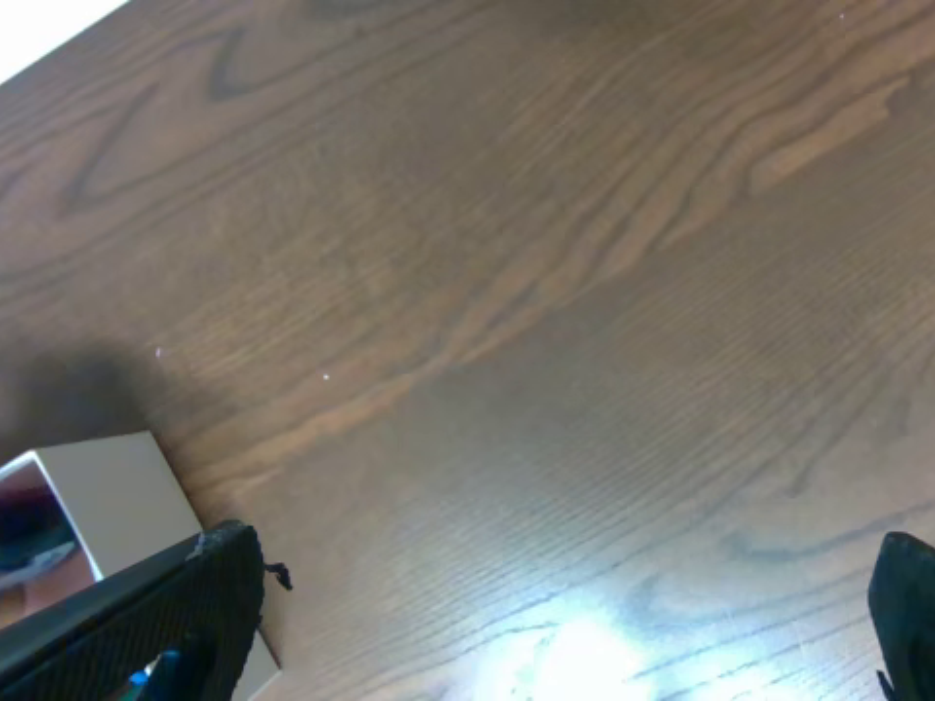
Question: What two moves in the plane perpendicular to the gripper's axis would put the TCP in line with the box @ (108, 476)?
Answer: The gripper should go 27.8cm to the left and 16.0cm down.

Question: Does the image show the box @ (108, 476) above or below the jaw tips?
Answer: In the image, the box @ (108, 476) is above the jaw tips.

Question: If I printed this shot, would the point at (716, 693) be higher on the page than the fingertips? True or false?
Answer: False.

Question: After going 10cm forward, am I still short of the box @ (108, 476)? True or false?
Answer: True

